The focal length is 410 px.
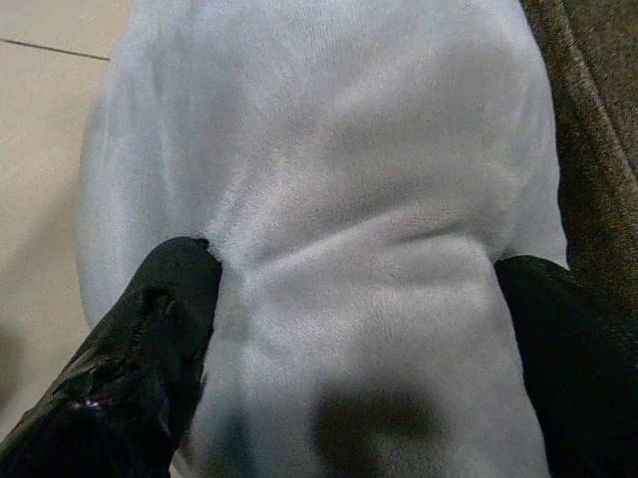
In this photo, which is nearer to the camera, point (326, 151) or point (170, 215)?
point (326, 151)

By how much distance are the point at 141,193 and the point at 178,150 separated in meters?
0.02

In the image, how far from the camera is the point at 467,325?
7.4 centimetres

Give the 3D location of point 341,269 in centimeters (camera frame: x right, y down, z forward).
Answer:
(0.4, 0.7, 7.6)

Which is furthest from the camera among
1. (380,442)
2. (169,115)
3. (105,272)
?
(105,272)

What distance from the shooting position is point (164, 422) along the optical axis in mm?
66

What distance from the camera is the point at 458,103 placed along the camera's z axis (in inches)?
3.01

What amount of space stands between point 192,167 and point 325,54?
4.0 centimetres

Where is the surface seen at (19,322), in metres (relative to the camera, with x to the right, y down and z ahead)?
(-0.279, 0.082, 0.376)

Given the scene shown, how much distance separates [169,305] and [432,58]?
0.216 ft

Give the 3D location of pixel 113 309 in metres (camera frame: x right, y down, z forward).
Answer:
(-0.036, 0.013, 0.071)

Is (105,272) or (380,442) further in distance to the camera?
(105,272)

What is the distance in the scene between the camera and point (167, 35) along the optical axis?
9.8 cm

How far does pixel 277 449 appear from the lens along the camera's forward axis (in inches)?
2.88

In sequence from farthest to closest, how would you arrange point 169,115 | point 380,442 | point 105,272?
point 105,272 > point 169,115 > point 380,442

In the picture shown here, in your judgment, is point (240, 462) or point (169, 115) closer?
point (240, 462)

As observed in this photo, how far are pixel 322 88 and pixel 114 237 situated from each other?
0.275 ft

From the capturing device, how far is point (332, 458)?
0.231ft

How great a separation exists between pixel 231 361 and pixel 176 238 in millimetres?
31

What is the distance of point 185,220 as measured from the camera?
98mm

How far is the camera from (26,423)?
0.178ft

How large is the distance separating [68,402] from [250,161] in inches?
1.99

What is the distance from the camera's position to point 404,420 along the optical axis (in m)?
0.07
